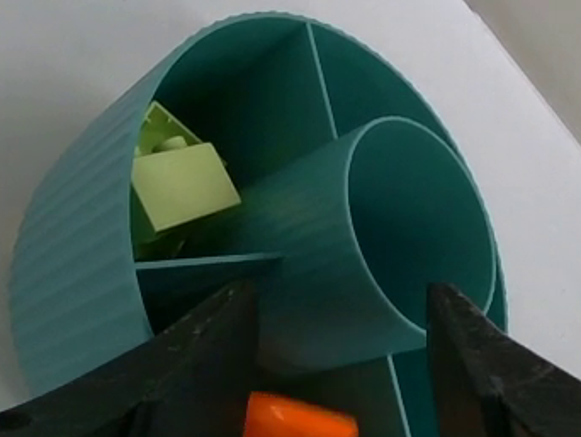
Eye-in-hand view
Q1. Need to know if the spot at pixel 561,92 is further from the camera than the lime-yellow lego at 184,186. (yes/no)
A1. Yes

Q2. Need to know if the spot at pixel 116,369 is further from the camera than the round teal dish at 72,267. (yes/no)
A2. No

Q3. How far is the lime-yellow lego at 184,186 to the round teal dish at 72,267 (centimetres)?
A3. It's about 3.4 centimetres.

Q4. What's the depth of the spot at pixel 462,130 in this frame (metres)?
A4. Approximately 0.446 metres.

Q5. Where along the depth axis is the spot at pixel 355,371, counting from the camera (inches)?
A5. I'd say 7.7 inches.

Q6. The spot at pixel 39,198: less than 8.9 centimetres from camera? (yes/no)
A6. No

